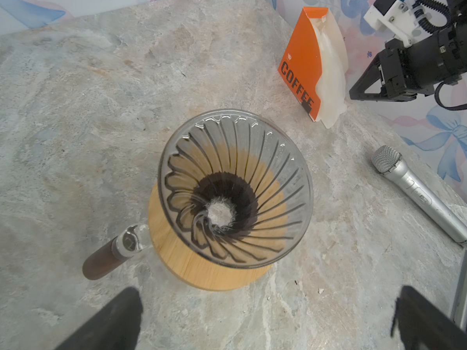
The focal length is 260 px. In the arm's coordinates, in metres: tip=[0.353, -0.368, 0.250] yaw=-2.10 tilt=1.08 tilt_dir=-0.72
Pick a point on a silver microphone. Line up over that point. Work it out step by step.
Silver microphone: at (389, 162)
Spot straight below the gripper: (190, 325)
Gap right in the picture ≈ 0.302 m
Gap up in the picture ≈ 0.228 m
Picture right, in the arm's axes = (cos(yaw), sin(yaw)) = (cos(-2.10), sin(-2.10)) = (-0.505, -0.863)
Picture up, in the arm's axes = (-sin(yaw), cos(yaw)) = (0.863, -0.505)
Move = gap right · picture right + gap up · picture up = 0.302 · (-0.505, -0.863) + 0.228 · (0.863, -0.505) = (0.044, -0.376) m
Target = tip + move = (0.353, -0.368) + (0.044, -0.376) = (0.397, -0.744) m
Distance to move = √(0.044² + (-0.376)²) = 0.379 m
Lined up before moving (within 0.02 m)? 0.379 ≥ 0.02, so no
